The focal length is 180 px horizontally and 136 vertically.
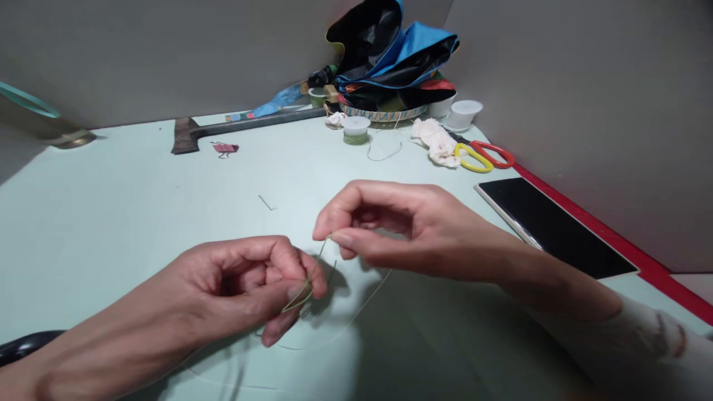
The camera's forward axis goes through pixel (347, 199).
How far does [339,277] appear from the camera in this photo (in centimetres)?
18.0

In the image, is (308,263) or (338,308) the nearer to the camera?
(308,263)

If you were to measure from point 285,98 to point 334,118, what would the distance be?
0.431ft

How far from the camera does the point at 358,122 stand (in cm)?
28.9

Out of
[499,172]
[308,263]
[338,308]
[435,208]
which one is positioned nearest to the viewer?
[435,208]

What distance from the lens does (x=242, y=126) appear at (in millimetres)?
342

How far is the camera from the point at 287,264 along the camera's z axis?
0.11 meters

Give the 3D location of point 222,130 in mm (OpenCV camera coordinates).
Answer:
(-241, -177, 338)

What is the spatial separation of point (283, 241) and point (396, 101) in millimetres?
367

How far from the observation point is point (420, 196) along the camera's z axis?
0.09m

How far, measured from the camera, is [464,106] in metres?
0.30

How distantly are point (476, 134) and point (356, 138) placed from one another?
0.23 metres

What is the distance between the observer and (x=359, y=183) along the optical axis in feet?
0.34

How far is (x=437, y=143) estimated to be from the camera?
0.29 metres

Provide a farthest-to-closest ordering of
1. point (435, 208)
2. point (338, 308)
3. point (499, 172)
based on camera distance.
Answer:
point (499, 172), point (338, 308), point (435, 208)

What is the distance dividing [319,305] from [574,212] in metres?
0.36

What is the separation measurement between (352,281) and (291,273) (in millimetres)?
91

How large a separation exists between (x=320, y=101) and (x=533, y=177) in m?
0.43

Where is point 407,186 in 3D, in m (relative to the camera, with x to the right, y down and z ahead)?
(0.033, -0.010, 0.097)

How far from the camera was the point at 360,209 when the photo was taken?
0.13 meters

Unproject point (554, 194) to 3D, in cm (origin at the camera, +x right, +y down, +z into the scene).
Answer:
(29.7, -1.0, 25.3)

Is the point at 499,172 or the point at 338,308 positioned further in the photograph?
the point at 499,172
